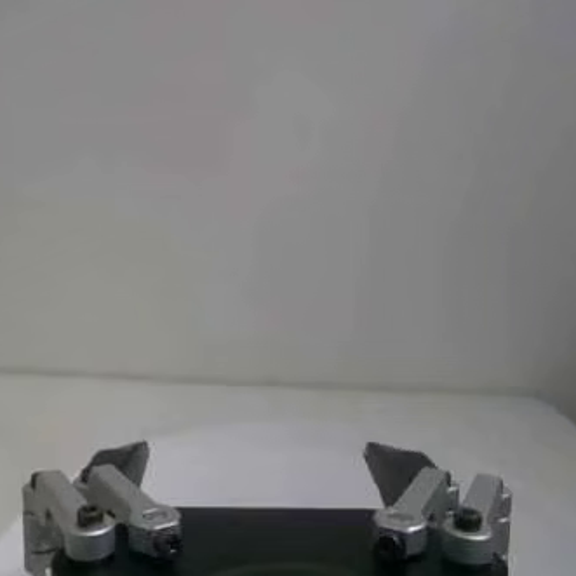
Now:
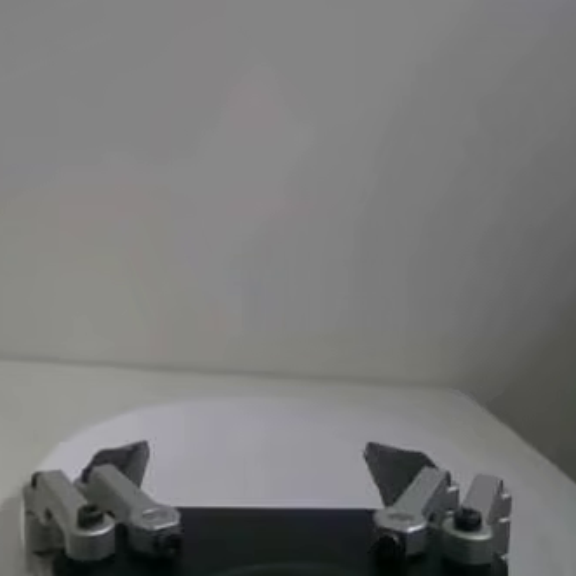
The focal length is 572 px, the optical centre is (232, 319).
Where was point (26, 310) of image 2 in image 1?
[43, 320]
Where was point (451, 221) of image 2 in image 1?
[523, 197]
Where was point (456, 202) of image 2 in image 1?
[529, 174]
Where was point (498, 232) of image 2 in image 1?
out of view
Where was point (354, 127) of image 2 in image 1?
[398, 92]
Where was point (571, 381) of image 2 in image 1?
out of view
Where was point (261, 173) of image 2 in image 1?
[291, 154]
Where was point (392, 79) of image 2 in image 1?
[443, 29]
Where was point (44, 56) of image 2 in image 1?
[42, 40]
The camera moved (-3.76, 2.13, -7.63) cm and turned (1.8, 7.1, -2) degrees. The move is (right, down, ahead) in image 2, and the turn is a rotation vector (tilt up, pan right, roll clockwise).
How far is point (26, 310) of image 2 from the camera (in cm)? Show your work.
Same point in image 1: (43, 320)
Lens distortion: small
Corrected for the turn = (43, 320) rotated by (-1.8, -7.1, 2) degrees = (-40, 330)
Shift in x = -40 − 26 = -66 px
Pixels from centre = -40 − 232 = -272 px
Depth = (focal length × move right − pixels from centre × move ahead) / shift = (572 × (-3.76) − (-272) × (-7.63)) / (-66) = (-2150.72 − 2075.36) / (-66) = -4226.08 / (-66) = 64.0 cm
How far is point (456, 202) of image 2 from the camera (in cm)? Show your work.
Same point in image 1: (529, 174)
Lens distortion: small
Corrected for the turn = (529, 174) rotated by (-1.8, -7.1, 2) degrees = (447, 209)
Shift in x = 447 − 456 = -9 px, too small to triangulate
Depth by eye ≈ 62.0 cm
